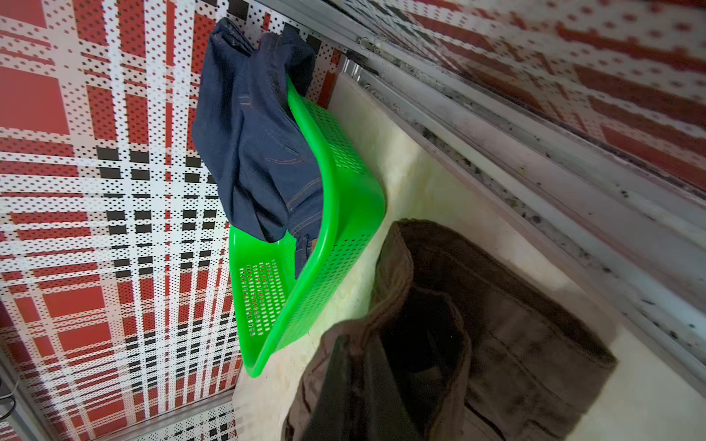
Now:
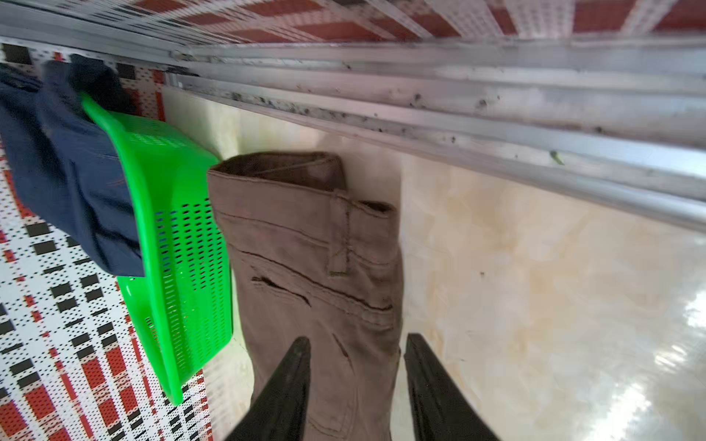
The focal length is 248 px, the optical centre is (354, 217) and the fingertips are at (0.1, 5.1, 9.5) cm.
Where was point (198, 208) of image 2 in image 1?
[354, 242]
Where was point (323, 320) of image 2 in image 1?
out of view
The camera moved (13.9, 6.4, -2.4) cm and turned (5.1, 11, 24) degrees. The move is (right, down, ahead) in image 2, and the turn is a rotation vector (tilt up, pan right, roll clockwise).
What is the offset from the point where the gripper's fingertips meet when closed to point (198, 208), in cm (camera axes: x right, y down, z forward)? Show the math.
Match in image 1: (354, 242)
Lens distortion: small
Corrected for the turn = (354, 242) rotated by (-5.1, -11, -24) degrees = (322, 272)
Parallax in x = 322 - 198 = 124 px
Pixels from centre = 322 - 354 = -32 px
Depth = (focal length · move right - pixels from centre · move ahead) / parallax = (248 · 13.9 - (-32) · (-2.4)) / 124 = (3447.2 - 76.8) / 124 = 3370.4 / 124 = 27.2 cm
Right of the camera ≈ -17.3 cm
Down from the camera ≈ -0.9 cm
From the fingertips = (right, down, depth) - fingertips = (-17.3, -0.9, 27.2) - (0.1, 5.1, 9.5) = (-17.4, -6.0, 17.7) cm
Between the fingers? no
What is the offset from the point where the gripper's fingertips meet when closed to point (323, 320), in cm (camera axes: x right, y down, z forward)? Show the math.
Match in image 1: out of view, so can't triangulate
Estimated depth ≈ 18.5 cm
Right of the camera ≈ -2.4 cm
Down from the camera ≈ 7.2 cm
From the fingertips = (right, down, depth) - fingertips = (-2.4, 7.2, 18.5) - (0.1, 5.1, 9.5) = (-2.5, 2.1, 9.0) cm
Between the fingers? no
